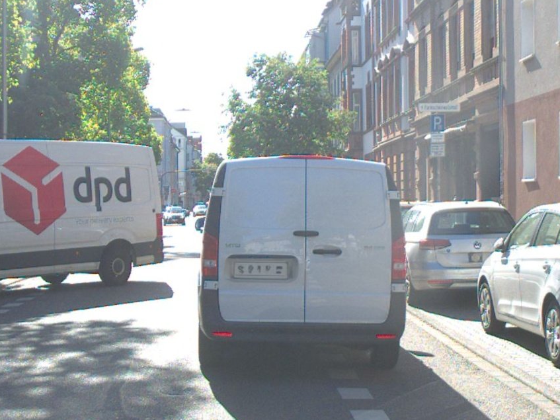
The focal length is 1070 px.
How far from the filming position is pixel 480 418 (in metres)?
7.76

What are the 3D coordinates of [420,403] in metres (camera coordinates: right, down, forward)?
(1.07, 1.41, 8.15)

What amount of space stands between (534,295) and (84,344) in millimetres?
4825

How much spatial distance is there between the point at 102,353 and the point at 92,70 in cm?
3884

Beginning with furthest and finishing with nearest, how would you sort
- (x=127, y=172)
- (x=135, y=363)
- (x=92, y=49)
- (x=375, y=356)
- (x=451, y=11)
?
1. (x=92, y=49)
2. (x=451, y=11)
3. (x=127, y=172)
4. (x=135, y=363)
5. (x=375, y=356)

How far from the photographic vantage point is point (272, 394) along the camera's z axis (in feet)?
28.1

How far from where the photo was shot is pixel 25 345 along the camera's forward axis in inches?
462

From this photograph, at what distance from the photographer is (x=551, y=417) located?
7837 mm

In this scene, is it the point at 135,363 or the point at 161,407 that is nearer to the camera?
the point at 161,407

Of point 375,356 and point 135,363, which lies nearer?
point 375,356

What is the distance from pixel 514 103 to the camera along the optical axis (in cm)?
2710

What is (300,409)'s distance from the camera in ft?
25.9

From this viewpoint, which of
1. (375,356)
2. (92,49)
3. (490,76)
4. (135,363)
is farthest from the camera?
(92,49)

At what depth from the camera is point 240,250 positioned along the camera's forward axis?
361 inches

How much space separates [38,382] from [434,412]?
3363 millimetres

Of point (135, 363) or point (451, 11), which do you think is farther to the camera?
point (451, 11)

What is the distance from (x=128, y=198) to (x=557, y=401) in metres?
12.4

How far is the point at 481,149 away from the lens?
3107 cm

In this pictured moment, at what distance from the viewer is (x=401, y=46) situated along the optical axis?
148 feet

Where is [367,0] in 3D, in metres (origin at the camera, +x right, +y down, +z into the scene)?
(4.65, -10.53, 56.27)

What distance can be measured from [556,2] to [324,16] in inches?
2202

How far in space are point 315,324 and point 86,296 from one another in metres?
9.31

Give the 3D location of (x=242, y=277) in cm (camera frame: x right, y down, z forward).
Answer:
(-33, 55, 922)
